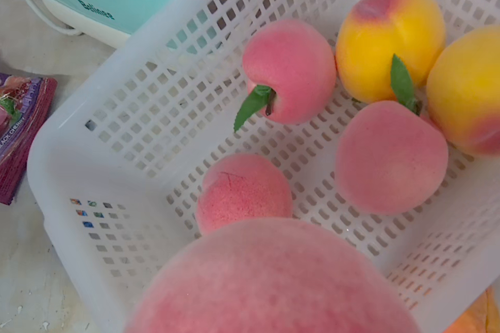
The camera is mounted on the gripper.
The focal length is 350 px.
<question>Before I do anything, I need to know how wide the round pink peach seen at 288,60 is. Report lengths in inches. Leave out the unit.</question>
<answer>2.2</answer>
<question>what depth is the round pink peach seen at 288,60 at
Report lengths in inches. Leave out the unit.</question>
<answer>10.1</answer>
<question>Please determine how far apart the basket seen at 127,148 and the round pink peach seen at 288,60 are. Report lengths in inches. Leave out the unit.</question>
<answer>5.9</answer>
